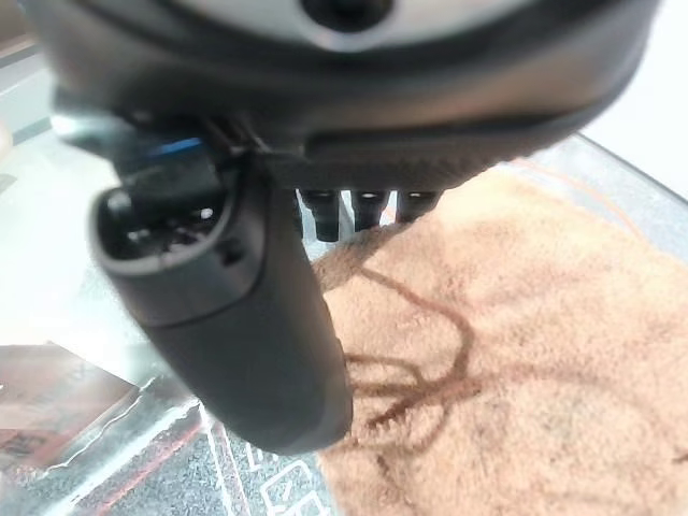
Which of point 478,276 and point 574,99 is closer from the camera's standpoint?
point 574,99

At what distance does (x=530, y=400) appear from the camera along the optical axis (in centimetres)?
12.0

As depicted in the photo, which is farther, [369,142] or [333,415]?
[333,415]

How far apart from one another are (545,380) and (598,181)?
6.61 inches

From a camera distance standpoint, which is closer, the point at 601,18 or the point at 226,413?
the point at 601,18

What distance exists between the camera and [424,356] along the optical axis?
125 millimetres

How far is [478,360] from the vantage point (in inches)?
4.87

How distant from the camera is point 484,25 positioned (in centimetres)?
4.3

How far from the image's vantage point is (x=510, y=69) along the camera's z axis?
4.8 cm

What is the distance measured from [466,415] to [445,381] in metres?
0.01

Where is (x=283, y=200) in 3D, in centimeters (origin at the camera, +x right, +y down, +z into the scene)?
(-1.1, -1.3, 6.3)

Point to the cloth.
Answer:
[516,344]

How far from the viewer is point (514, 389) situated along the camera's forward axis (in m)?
0.12

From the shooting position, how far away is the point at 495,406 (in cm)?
11.8

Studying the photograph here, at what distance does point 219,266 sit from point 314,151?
0.084ft

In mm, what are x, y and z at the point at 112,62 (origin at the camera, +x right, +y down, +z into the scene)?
(-31, -28, 44)

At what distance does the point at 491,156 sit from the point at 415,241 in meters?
0.08

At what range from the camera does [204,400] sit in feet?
0.21
